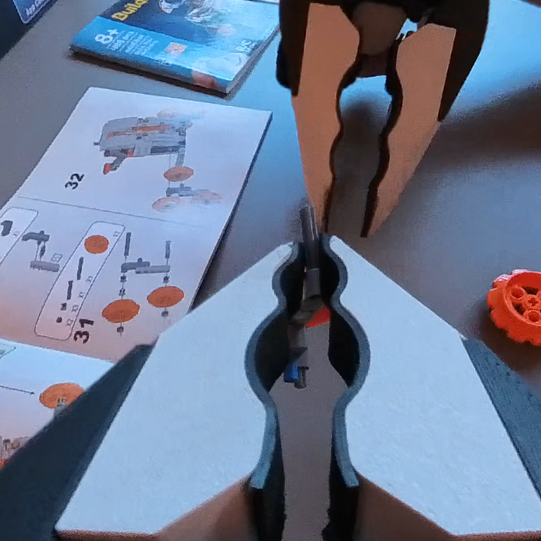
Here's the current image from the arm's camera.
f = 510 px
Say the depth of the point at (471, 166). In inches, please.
The camera is 11.7 in from the point at (471, 166).
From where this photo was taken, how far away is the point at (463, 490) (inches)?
About 2.6 in from the camera.
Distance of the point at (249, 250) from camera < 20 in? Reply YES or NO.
YES
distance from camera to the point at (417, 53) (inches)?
It's roughly 9.2 in from the lens.
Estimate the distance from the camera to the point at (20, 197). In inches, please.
Close to 12.0 in.
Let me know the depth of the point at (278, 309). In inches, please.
The camera is 4.1 in from the point at (278, 309).
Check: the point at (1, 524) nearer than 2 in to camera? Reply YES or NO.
NO
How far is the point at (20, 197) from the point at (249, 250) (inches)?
Roughly 5.3 in.
